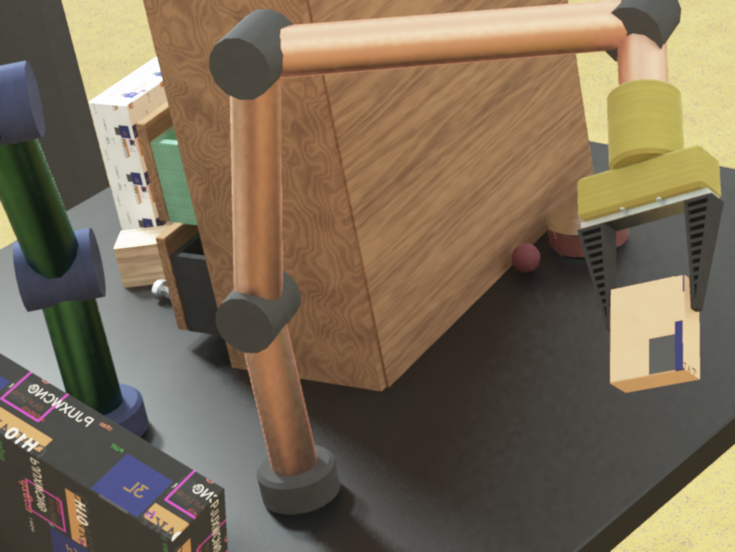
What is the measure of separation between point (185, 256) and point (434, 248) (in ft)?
0.85

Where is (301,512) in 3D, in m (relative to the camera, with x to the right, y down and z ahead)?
(-0.060, 0.212, 1.974)

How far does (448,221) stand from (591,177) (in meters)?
0.40

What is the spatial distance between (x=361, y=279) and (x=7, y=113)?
40.4cm

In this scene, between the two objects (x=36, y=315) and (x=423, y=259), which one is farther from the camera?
(x=36, y=315)

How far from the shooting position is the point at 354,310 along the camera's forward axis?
2.12 metres

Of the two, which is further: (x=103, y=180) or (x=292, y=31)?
(x=103, y=180)

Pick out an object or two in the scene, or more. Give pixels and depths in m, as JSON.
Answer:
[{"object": "ball", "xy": [525, 257], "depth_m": 2.295}]

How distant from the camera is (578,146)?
2.43 m

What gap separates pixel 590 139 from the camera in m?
4.70

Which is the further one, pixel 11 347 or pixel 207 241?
pixel 11 347

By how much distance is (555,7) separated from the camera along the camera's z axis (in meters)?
1.85

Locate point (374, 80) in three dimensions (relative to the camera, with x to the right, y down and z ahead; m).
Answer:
(0.006, -0.185, 2.073)

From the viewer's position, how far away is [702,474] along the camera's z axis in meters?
3.49

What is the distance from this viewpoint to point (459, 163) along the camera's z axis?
2221 mm

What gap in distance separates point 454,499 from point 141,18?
412.0cm

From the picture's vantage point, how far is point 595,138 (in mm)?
4698

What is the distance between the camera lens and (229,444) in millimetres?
2112
